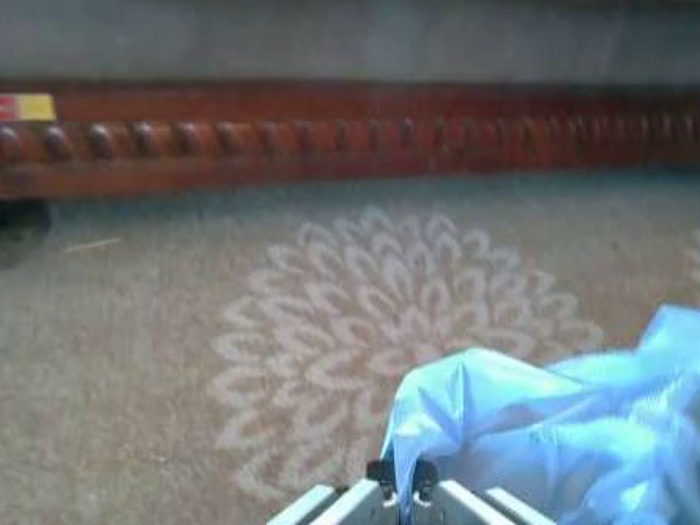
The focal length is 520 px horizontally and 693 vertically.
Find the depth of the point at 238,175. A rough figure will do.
0.56 m

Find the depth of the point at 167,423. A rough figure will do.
0.46 m

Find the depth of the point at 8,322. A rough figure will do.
0.52 m

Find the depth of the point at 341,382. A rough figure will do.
0.51 m

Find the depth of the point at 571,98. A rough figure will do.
0.63 m

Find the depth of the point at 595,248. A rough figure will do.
0.71 m

